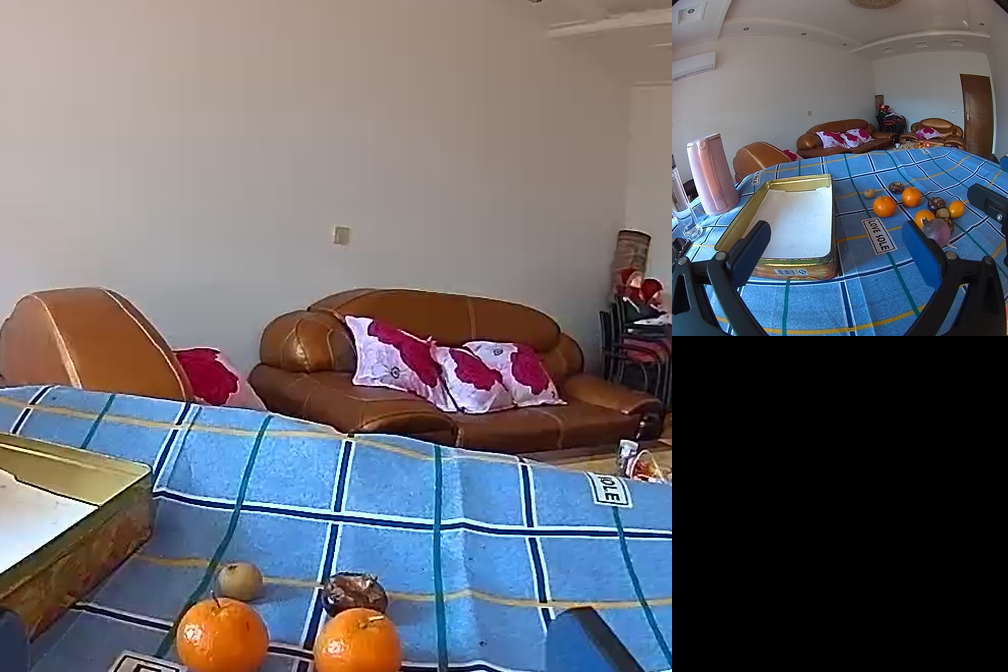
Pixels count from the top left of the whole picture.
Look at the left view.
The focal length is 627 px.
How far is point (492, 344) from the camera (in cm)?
304.7
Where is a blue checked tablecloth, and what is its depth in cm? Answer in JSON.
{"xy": [482, 545], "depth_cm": 45.0}
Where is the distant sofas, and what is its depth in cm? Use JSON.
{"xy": [430, 316], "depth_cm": 307.0}
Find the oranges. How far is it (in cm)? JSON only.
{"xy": [223, 638], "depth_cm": 30.1}
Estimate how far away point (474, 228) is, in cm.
339.1
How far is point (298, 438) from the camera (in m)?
0.54
